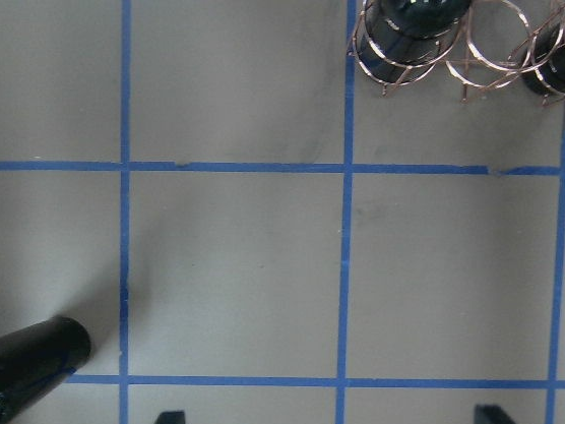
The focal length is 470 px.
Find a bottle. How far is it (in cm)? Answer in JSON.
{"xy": [15, 368], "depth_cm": 41.4}
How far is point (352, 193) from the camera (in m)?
0.523
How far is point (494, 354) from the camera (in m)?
0.535
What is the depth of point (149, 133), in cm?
51.7
